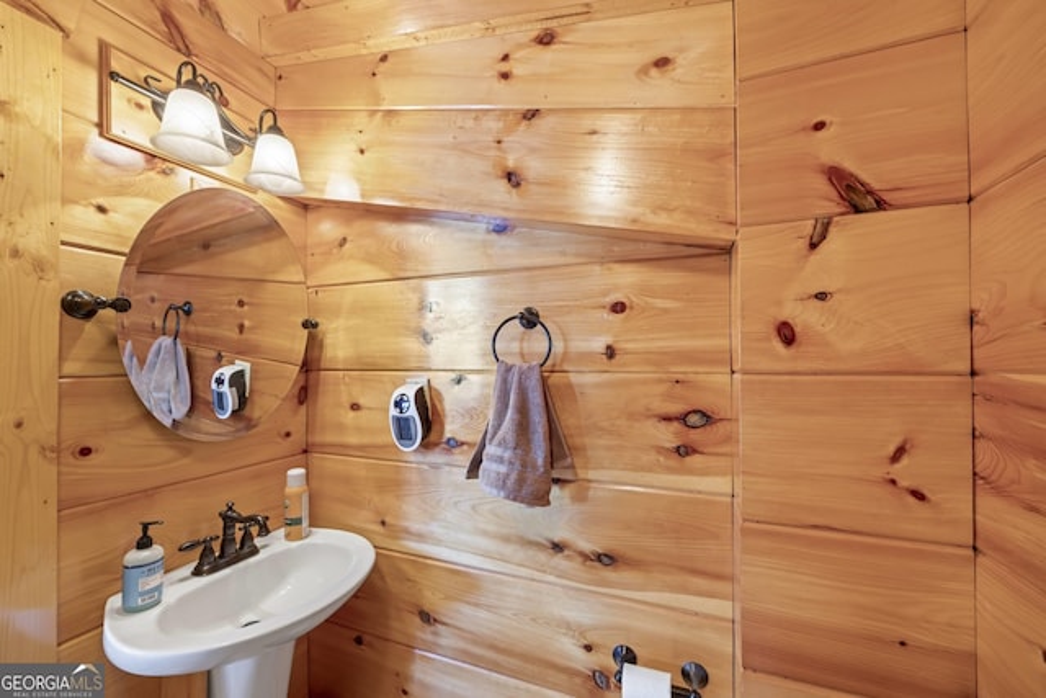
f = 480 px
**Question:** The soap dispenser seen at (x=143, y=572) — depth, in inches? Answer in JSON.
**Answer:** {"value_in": 37.4}

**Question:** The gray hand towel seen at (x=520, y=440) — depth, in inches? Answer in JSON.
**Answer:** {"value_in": 41.6}

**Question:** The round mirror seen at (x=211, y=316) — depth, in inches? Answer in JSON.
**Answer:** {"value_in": 46.6}

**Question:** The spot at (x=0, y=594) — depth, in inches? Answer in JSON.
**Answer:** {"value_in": 33.5}

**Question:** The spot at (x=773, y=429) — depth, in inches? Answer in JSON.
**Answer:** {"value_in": 33.9}

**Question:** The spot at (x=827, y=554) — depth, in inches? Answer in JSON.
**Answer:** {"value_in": 32.7}

